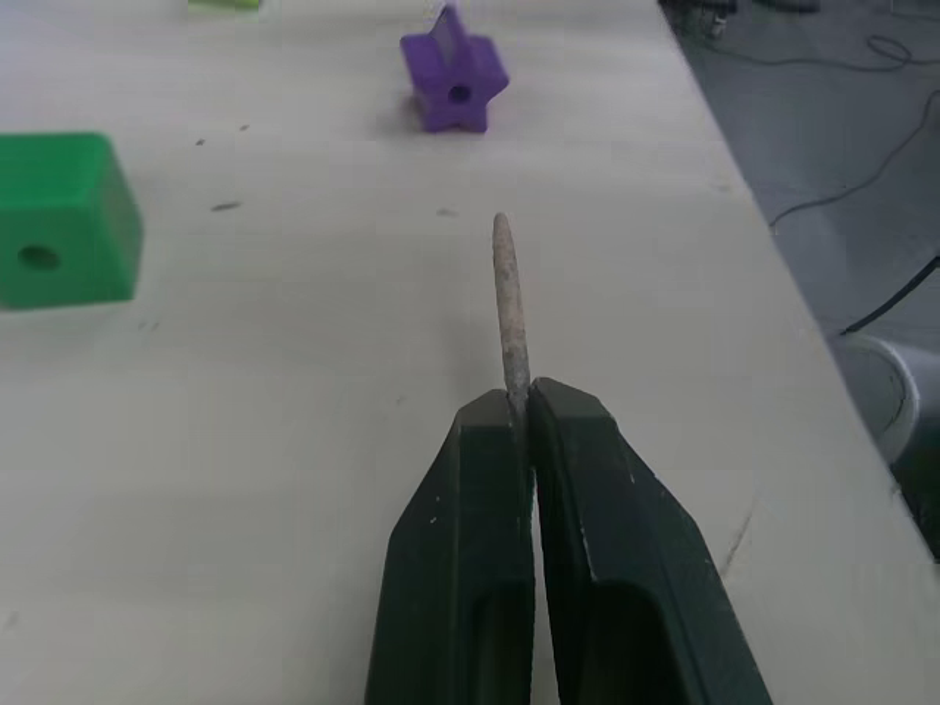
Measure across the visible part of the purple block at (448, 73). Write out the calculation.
Actual span ≈ 3.0 cm
Opposite edges: (412, 83), (499, 59)
Span in pixels = √((499 − 412)² + (83 − 59)²) = 90 px
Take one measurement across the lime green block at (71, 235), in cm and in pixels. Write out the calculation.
Actual span ≈ 3.9 cm
Opposite edges: (71, 134), (71, 304)
Span in pixels = 304 − 134 = 170 px
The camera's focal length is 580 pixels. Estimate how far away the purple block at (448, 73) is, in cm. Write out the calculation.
Depth = focal length × actual span ÷ span in pixels = 580 × 3.0 ÷ 90 = 19.3 cm
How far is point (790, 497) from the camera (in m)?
0.12
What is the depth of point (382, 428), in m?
0.12
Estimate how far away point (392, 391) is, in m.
0.13
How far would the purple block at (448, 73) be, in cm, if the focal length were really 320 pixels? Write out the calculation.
Depth = focal length × actual span ÷ span in pixels = 320 × 3.0 ÷ 90 = 10.7 cm
